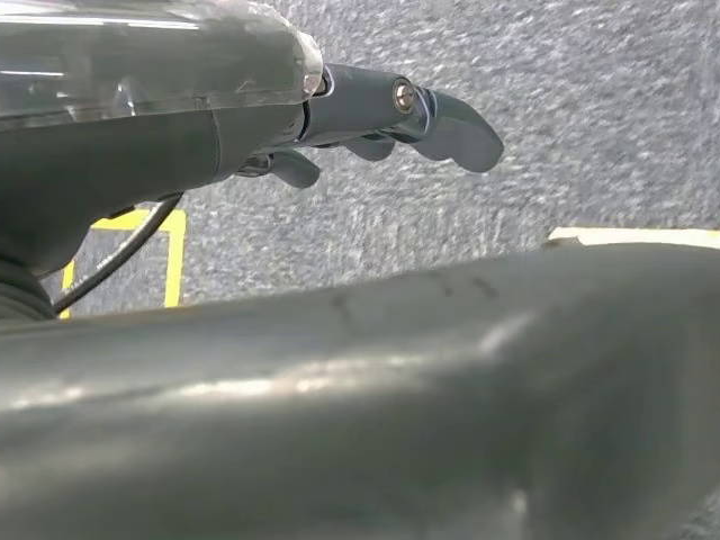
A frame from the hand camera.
Point to the grey-blue carpet floor.
(629, 113)
How far are pixel (685, 154) and pixel (624, 143) from each other, in millimeters?
approx. 28 mm
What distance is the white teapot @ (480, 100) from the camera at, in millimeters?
no white teapot visible
Pixel (640, 79) and pixel (465, 42): which is further from the camera?
pixel (465, 42)
